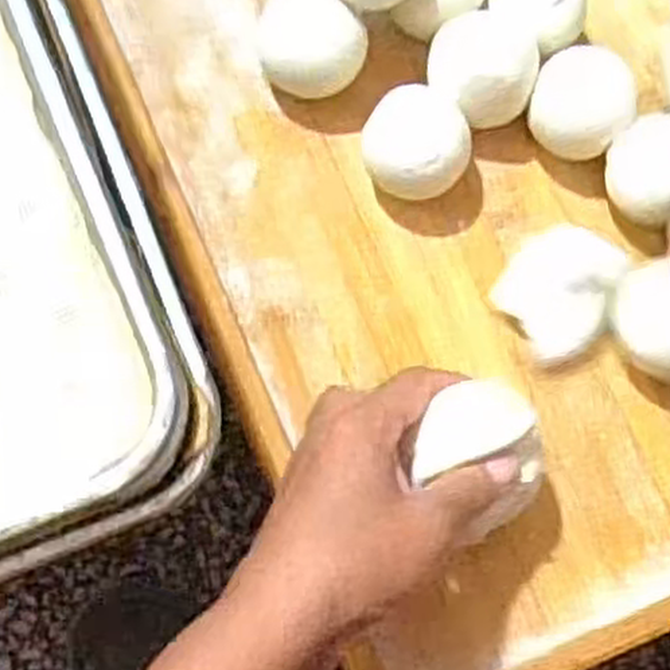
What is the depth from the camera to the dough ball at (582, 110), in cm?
45.9
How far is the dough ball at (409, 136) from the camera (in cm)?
44.9
